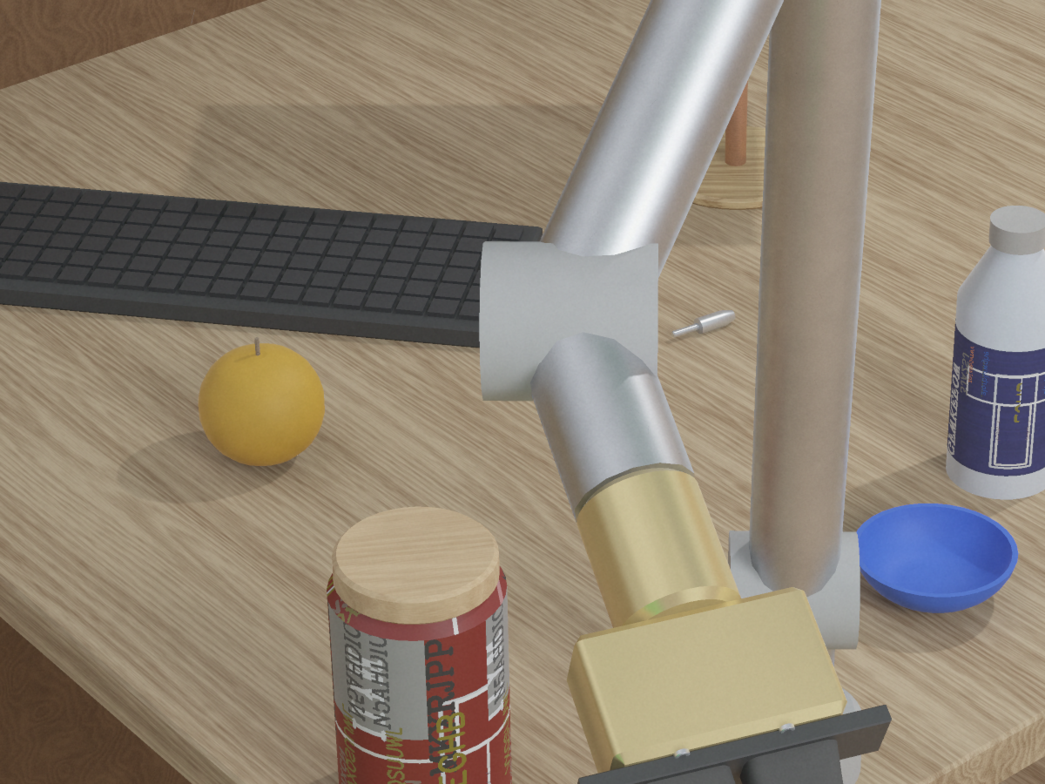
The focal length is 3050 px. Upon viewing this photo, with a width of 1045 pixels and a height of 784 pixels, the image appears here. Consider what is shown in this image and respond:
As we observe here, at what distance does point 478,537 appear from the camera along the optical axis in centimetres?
137.2

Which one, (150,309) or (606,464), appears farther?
(150,309)

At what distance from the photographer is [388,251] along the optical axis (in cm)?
185.8

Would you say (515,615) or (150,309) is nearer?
(515,615)

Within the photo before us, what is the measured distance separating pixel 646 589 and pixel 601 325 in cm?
9.5

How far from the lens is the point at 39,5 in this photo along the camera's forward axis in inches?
82.04

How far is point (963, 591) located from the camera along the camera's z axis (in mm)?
1527

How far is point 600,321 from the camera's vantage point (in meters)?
0.990

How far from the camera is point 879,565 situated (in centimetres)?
157.7

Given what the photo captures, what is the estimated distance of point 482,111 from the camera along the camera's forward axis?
205.0cm

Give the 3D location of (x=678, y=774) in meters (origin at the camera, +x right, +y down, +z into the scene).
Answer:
(0.047, 0.116, 0.922)

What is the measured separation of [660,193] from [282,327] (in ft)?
2.682

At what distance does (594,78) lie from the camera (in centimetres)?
208.9

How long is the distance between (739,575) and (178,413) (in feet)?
1.539

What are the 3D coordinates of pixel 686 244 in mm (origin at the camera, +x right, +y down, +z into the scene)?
(102, -91, 1888)

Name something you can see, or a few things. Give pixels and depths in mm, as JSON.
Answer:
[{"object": "bowl", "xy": [935, 557], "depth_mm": 1589}, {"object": "keyboard", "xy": [246, 263], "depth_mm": 1843}]

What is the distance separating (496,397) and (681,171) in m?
0.097
